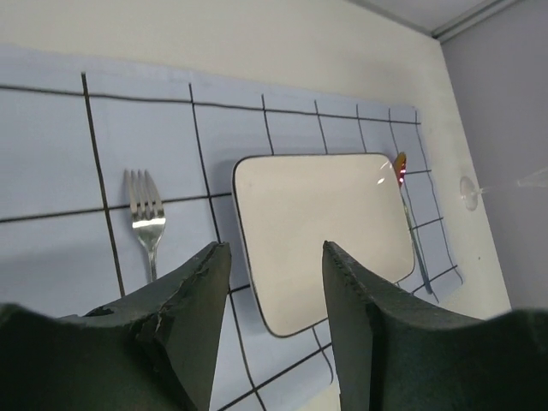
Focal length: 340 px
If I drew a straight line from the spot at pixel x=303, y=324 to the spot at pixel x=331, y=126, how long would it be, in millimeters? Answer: 239 mm.
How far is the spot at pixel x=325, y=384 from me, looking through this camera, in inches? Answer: 12 in.
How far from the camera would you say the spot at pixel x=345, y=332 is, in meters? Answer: 0.10 m.
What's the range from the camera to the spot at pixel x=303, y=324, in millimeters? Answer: 290 mm.
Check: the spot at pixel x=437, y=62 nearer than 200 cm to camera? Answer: Yep.
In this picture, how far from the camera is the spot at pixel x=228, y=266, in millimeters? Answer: 147 mm.
